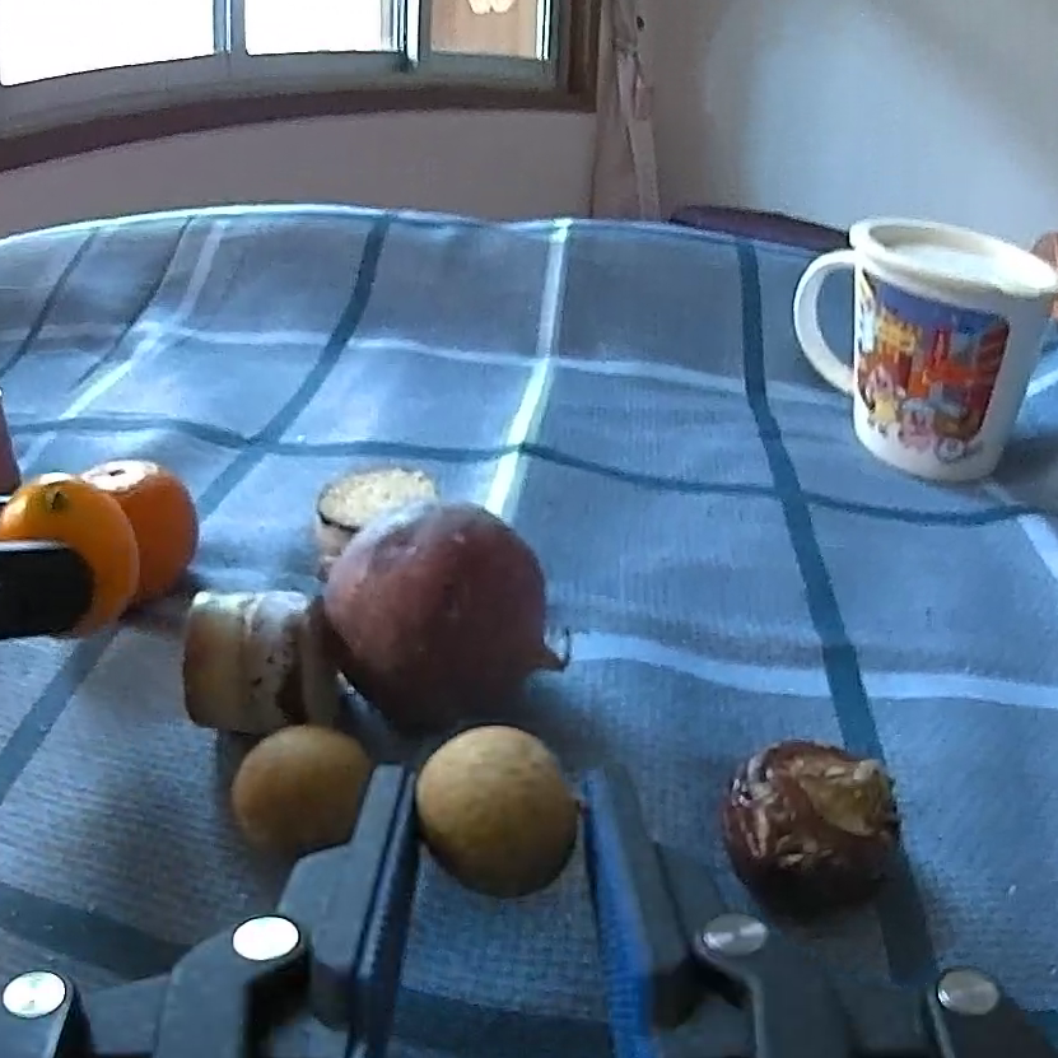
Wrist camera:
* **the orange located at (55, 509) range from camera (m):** 0.143
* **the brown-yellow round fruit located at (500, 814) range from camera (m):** 0.106
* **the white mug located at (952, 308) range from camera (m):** 0.249
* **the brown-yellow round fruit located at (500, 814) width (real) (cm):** 2.2
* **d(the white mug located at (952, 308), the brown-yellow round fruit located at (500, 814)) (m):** 0.267
